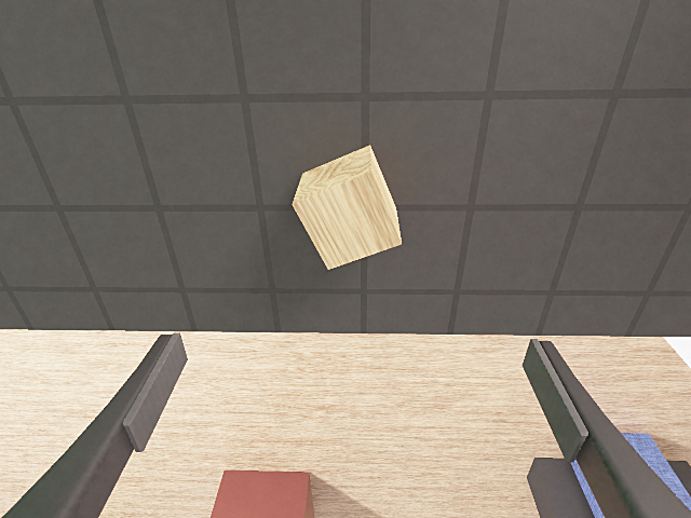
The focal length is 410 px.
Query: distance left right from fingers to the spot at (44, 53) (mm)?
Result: Best guess: 117 mm to the left.
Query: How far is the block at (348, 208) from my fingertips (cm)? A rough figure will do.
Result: The block at (348, 208) is 6 cm away.
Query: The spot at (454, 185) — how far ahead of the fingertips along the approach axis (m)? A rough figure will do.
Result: That'd be 0.09 m.
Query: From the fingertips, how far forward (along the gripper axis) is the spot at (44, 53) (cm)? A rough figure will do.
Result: 9 cm from the fingertips.
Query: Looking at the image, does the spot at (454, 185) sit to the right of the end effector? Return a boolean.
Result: true
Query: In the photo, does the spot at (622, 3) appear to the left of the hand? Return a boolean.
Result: false
